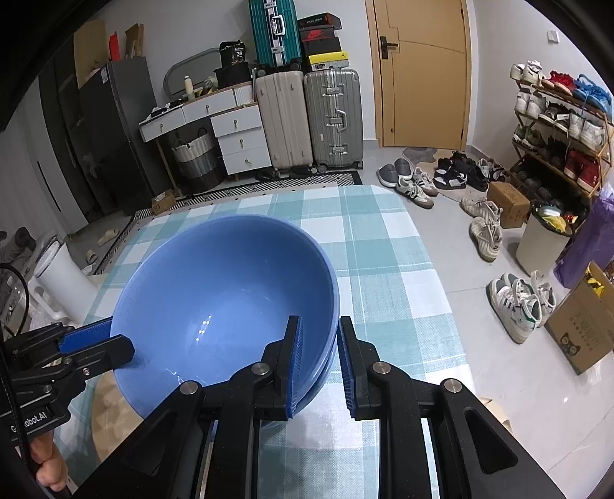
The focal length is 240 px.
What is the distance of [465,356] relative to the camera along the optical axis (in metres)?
0.243

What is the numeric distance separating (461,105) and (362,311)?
260.9 cm

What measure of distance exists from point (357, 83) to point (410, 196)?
88.9 cm

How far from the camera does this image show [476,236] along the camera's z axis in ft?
3.348

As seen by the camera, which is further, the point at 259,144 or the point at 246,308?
the point at 259,144

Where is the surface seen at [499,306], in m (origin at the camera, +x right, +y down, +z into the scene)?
(0.736, 0.170, 0.733)

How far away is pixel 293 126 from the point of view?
1510 mm

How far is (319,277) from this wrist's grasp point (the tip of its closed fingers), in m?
0.041

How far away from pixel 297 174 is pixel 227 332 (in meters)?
1.742

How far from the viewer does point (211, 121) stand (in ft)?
4.693

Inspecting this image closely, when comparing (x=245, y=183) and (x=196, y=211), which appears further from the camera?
(x=245, y=183)

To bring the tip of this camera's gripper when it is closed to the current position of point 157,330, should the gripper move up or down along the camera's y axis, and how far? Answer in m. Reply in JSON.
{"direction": "down", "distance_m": 0.023}

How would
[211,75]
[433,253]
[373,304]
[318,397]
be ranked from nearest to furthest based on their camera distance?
[318,397] < [373,304] < [433,253] < [211,75]

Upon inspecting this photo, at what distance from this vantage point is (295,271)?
187 millimetres

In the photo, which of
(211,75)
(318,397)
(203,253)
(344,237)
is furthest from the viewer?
(211,75)

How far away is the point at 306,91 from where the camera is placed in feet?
4.351

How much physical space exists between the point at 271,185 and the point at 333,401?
1.697m

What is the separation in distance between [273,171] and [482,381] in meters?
1.900

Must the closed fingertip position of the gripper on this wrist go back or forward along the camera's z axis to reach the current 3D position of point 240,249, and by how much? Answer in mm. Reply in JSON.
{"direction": "forward", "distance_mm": 81}

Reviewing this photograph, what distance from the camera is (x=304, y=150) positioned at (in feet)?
5.441

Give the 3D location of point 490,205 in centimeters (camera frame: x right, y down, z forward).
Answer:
(99.1, -34.0, 105.7)

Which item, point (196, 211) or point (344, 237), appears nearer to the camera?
point (344, 237)

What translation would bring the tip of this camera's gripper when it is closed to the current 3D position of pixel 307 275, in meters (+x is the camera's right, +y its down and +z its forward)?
(-0.009, -0.029, 0.045)

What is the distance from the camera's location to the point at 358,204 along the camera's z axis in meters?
0.498

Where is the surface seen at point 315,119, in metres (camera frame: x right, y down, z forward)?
(-0.023, -1.058, 1.471)

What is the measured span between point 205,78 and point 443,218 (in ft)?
7.202

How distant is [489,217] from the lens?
103.3 cm
